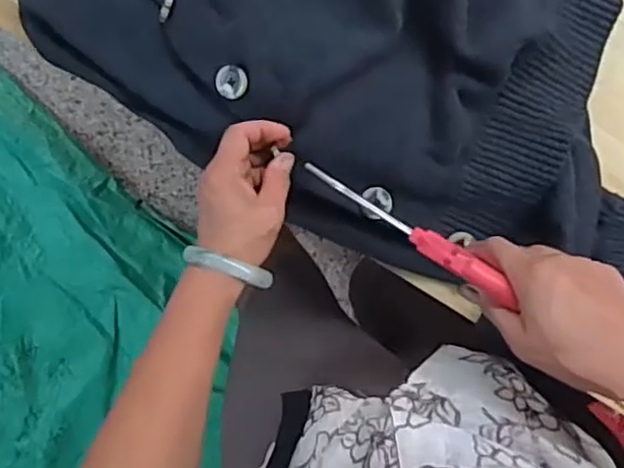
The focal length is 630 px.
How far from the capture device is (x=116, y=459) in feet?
1.295

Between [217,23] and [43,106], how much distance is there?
2.890 ft

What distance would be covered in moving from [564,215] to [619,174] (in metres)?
0.078

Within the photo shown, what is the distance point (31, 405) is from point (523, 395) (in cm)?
118.5

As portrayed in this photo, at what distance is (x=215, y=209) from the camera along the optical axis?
0.456m

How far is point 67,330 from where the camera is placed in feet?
4.378

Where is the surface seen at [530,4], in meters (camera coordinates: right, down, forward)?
(0.162, -0.172, 0.472)

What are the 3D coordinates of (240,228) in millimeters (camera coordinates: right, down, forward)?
(-54, -5, 459)

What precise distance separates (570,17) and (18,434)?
134.4 cm

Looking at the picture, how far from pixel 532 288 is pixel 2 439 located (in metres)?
1.310

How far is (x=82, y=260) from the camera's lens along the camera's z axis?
129.0 centimetres

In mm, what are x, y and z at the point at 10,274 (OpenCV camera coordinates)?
(-636, 84, 1299)

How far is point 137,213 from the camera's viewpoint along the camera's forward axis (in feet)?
4.139

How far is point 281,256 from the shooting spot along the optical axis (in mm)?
808

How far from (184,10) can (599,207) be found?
1.230 feet

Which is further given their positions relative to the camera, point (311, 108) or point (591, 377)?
point (311, 108)

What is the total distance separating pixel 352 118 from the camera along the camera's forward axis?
1.684 feet

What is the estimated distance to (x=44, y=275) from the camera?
131.1 cm

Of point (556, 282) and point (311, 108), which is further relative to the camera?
point (311, 108)

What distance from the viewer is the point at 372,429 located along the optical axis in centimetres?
42.9
